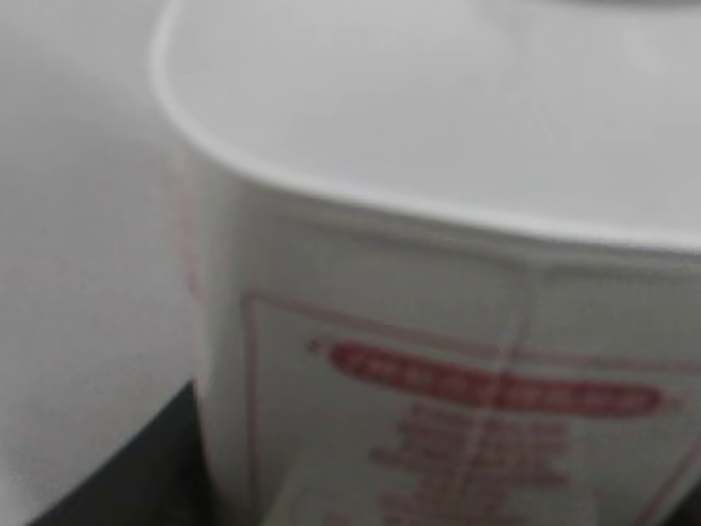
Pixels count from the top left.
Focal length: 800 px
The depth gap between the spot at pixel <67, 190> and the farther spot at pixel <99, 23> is 34 mm.
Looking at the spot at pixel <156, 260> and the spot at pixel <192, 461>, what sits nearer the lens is the spot at pixel <192, 461>.
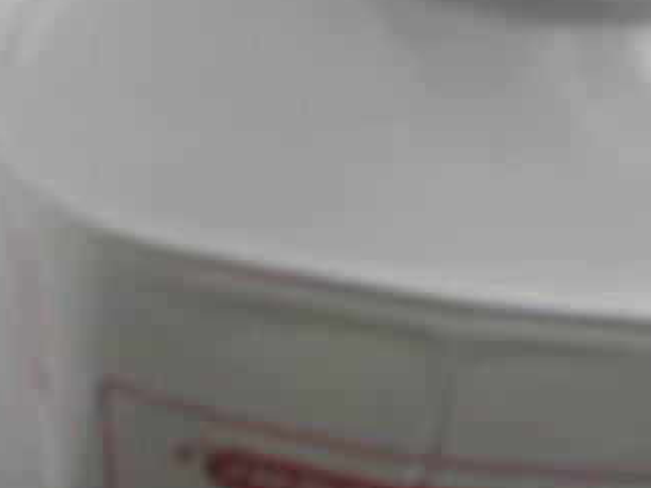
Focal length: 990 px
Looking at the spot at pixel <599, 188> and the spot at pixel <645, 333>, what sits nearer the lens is the spot at pixel <645, 333>.
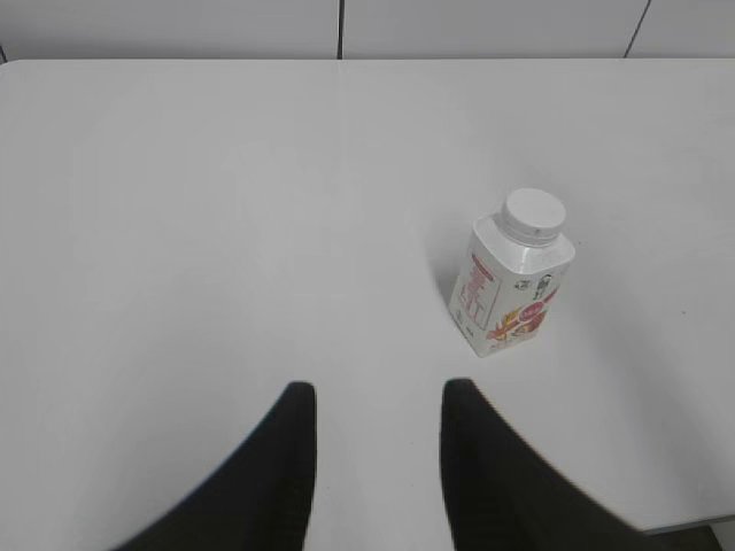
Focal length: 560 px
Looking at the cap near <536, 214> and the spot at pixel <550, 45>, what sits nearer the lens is the cap near <536, 214>.
